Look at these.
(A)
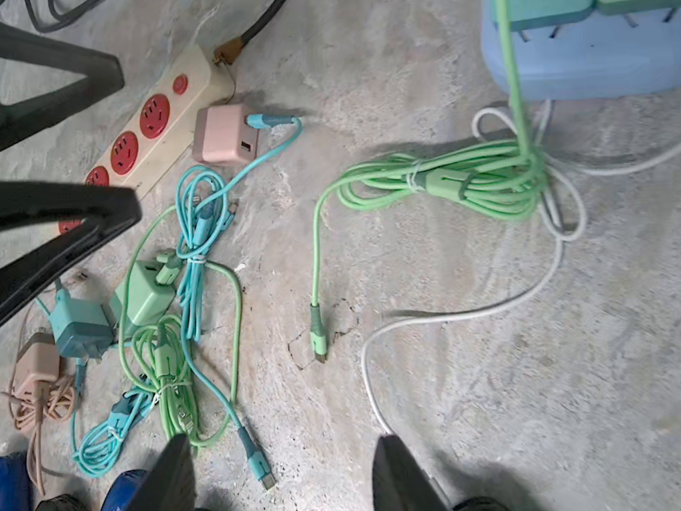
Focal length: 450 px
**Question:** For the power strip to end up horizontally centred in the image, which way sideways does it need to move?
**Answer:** right

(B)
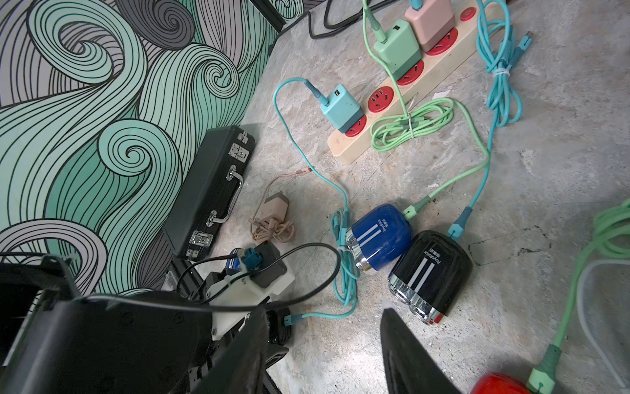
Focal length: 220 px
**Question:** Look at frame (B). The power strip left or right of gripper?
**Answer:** right

